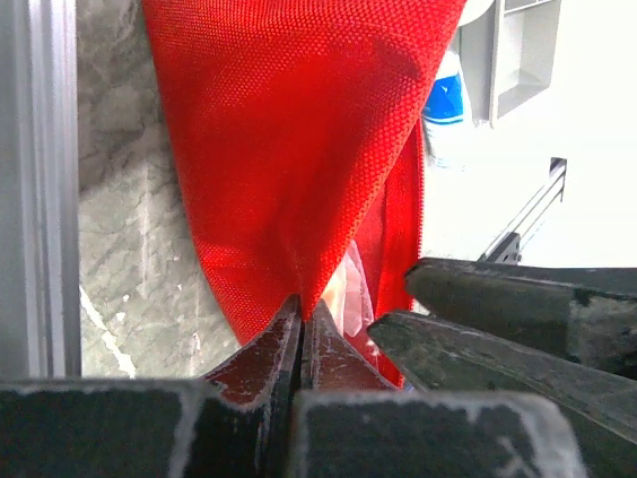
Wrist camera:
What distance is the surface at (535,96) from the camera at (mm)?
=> Approximately 426 mm
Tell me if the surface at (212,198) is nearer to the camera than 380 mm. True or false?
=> True
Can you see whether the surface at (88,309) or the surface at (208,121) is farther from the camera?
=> The surface at (88,309)
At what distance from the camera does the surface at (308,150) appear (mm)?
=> Approximately 130 mm
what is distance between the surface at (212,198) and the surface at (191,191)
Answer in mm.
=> Approximately 16 mm
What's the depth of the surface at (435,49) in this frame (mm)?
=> Approximately 98 mm
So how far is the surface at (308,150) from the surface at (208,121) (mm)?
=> Approximately 45 mm
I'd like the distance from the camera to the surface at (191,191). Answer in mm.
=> Approximately 182 mm
